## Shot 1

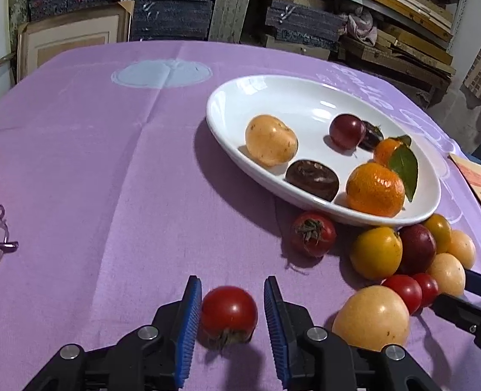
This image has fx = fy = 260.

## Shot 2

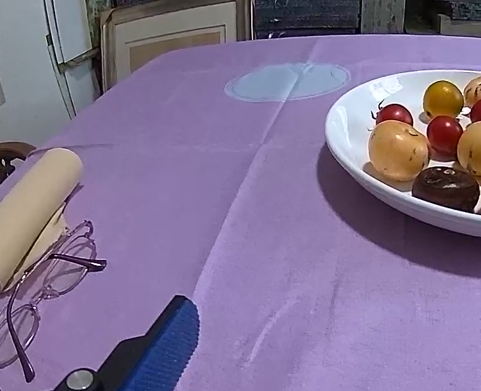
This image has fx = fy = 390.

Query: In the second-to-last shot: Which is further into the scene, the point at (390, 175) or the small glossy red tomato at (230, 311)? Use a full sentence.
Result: Given the point at (390, 175) and the small glossy red tomato at (230, 311), the farther one from the lens is the point at (390, 175).
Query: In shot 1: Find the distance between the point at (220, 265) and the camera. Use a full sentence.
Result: The point at (220, 265) has a depth from the camera of 16 centimeters.
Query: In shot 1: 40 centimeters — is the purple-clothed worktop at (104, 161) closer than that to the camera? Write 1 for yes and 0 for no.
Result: 1
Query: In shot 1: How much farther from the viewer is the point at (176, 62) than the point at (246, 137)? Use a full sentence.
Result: Relative to the point at (246, 137), the point at (176, 62) is further back by 22 centimeters.
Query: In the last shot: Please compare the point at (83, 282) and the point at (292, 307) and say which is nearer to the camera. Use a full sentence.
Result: Between the point at (83, 282) and the point at (292, 307), the lens is nearest to the point at (292, 307).
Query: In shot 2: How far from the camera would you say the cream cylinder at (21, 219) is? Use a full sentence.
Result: The camera sees the cream cylinder at (21, 219) at a depth of 27 centimeters.
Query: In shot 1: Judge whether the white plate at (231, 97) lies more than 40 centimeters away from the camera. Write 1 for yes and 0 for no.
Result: 0
